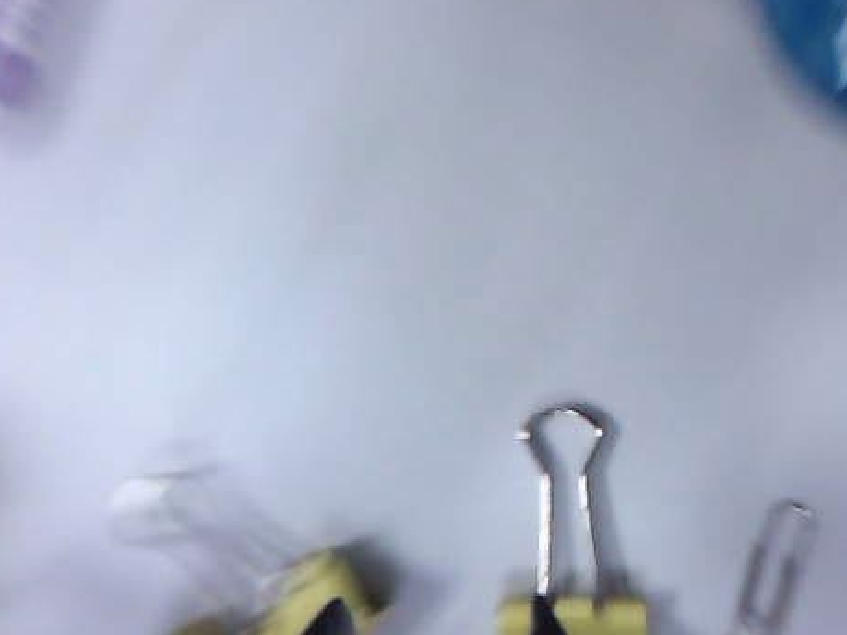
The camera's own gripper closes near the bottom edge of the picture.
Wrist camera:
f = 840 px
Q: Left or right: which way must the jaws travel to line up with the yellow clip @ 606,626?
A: Right
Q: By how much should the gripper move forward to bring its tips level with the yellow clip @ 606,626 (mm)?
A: 31 mm
